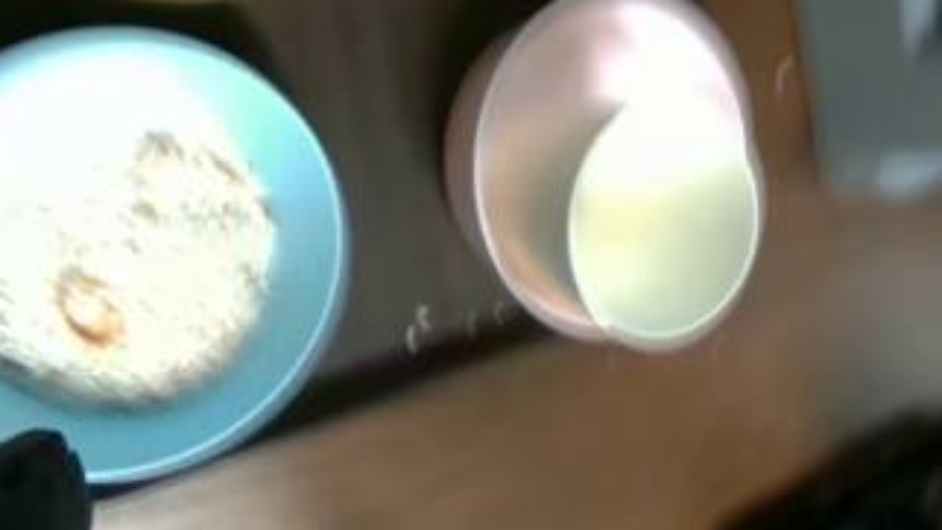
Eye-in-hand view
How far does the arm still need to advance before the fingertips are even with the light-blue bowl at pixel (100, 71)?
approximately 17.2 centimeters
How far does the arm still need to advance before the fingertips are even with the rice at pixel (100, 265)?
approximately 16.5 centimeters
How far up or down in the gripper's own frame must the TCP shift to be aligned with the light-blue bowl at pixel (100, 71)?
down: 2.3 centimeters
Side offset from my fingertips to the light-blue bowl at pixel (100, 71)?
left: 11.3 centimeters
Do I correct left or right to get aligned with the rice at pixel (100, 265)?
left
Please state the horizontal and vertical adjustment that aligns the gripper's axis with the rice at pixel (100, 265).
left: 12.2 centimeters, down: 8.1 centimeters
